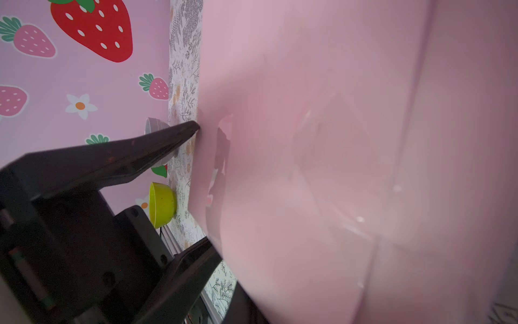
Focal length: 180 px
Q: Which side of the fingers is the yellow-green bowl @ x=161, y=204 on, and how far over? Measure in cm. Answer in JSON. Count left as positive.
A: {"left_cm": 22.4}
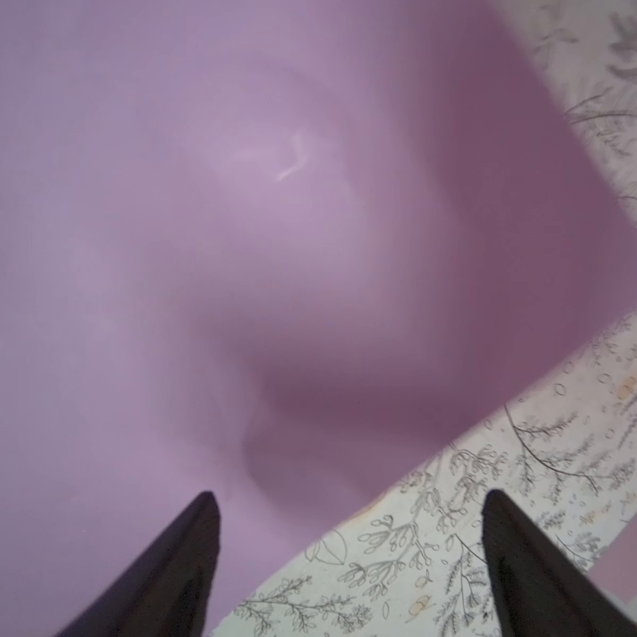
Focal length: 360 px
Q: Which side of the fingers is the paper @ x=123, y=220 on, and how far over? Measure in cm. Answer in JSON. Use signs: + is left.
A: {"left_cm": 5.5}
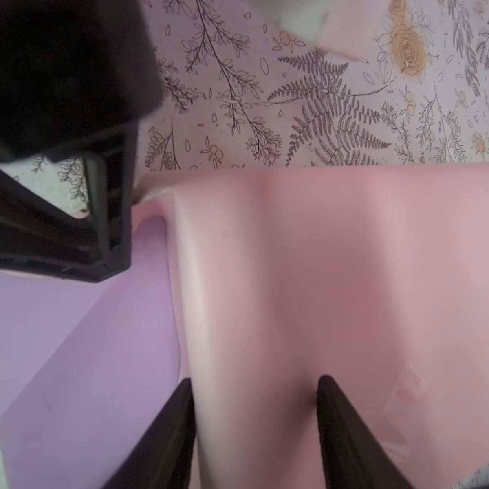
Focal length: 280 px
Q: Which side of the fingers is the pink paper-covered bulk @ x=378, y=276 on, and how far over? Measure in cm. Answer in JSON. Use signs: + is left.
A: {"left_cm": -5.5}
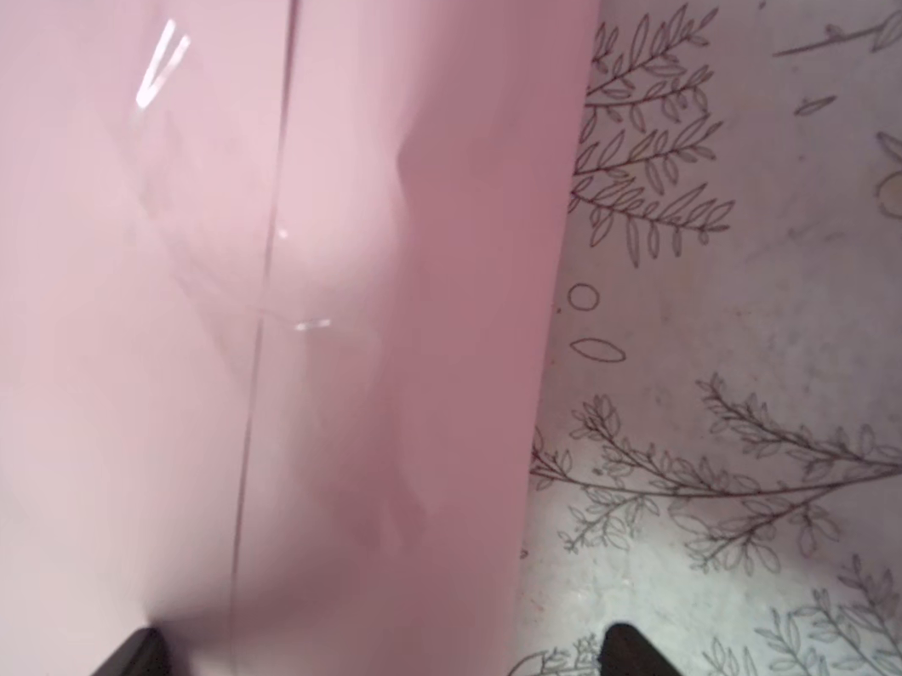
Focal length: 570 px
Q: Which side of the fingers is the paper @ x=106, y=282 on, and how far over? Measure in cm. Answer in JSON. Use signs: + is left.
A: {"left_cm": 3.9}
